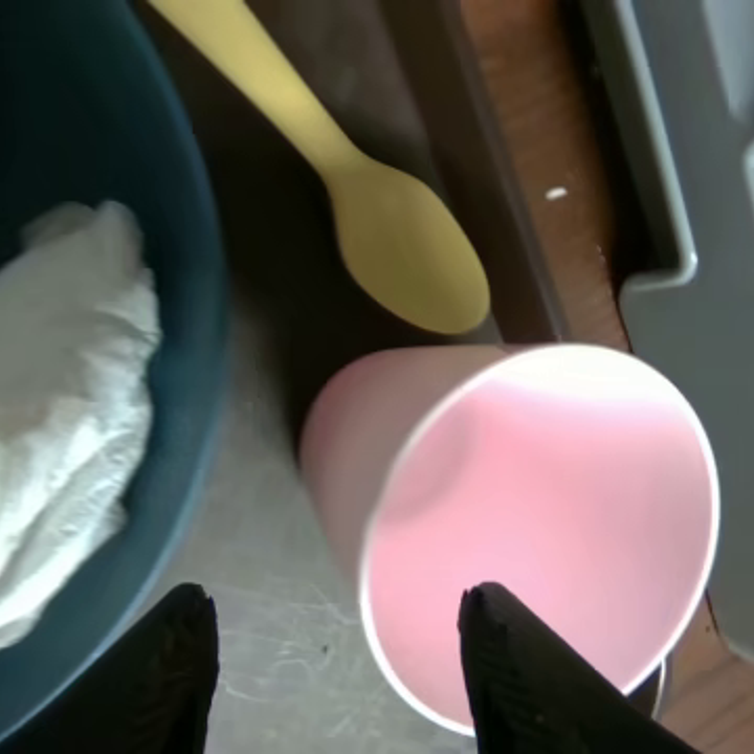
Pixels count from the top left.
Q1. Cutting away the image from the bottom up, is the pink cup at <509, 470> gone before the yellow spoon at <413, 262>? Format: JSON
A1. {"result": "yes"}

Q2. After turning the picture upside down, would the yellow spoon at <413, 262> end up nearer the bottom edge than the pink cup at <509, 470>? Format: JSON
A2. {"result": "yes"}

